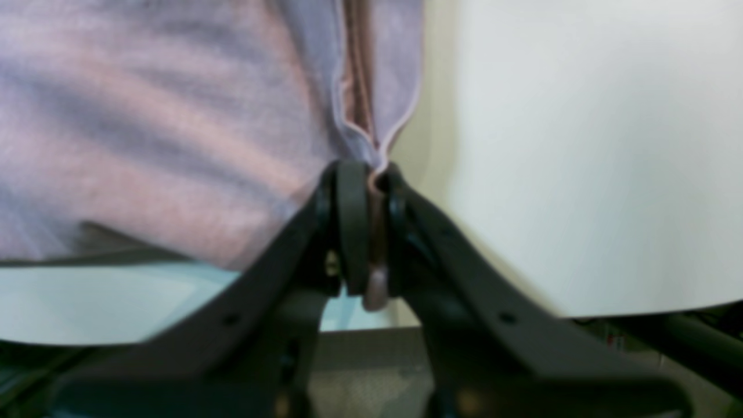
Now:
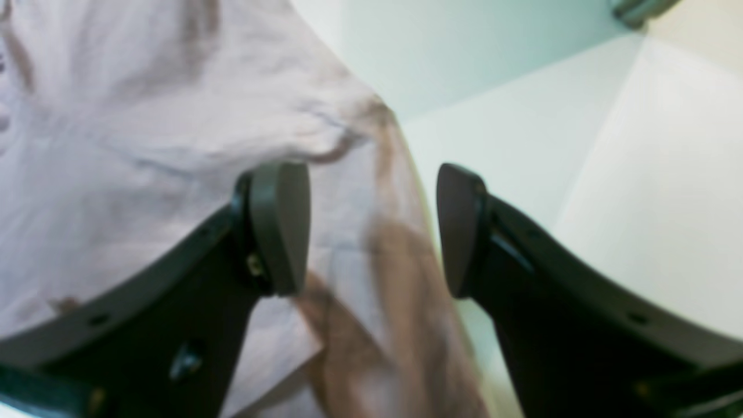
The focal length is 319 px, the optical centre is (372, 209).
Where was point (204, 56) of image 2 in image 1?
out of view
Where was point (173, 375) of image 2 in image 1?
on the gripper
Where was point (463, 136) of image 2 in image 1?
out of view
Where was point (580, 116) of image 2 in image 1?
out of view
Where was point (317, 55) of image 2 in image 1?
out of view
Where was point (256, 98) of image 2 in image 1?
out of view
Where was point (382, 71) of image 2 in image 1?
out of view
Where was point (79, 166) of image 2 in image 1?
out of view
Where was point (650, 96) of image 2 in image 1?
out of view
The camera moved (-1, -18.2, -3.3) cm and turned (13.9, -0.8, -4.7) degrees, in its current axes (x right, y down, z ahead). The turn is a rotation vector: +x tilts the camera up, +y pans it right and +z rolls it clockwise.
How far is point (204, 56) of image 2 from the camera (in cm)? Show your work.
Match in image 1: out of view, so can't triangulate
Depth: about 17.1 cm
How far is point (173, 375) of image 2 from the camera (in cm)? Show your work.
Match in image 1: it moves with the camera, so can't triangulate
Depth: about 6.0 cm
